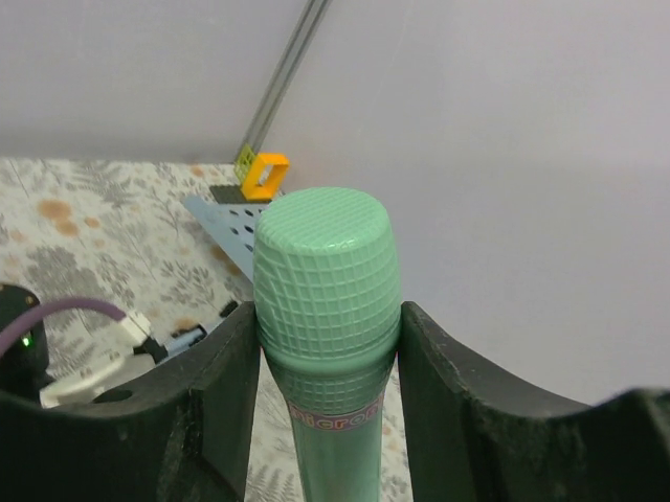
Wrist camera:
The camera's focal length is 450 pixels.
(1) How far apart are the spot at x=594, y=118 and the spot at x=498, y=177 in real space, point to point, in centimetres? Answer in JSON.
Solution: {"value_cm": 14.6}
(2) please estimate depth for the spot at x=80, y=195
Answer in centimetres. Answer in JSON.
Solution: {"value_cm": 73.2}
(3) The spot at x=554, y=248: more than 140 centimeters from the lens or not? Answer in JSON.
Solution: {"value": false}
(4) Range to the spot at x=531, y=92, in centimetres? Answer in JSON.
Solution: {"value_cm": 64.4}
